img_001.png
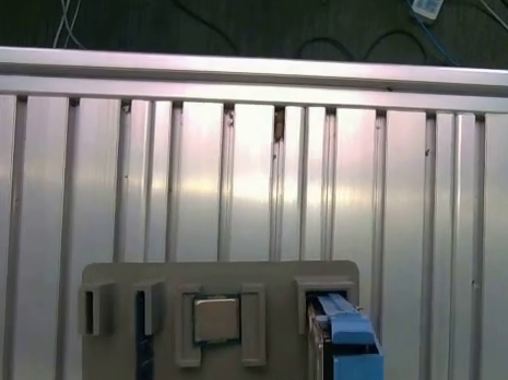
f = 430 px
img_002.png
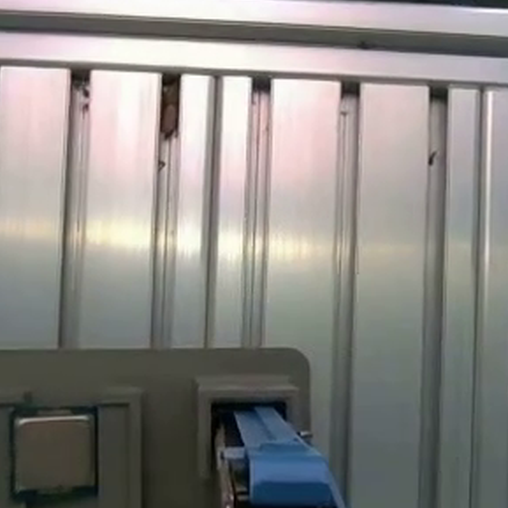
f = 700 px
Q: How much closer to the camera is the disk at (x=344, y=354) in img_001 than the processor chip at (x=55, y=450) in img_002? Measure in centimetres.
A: 10.7cm
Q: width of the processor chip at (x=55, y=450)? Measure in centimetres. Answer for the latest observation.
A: 3.2cm
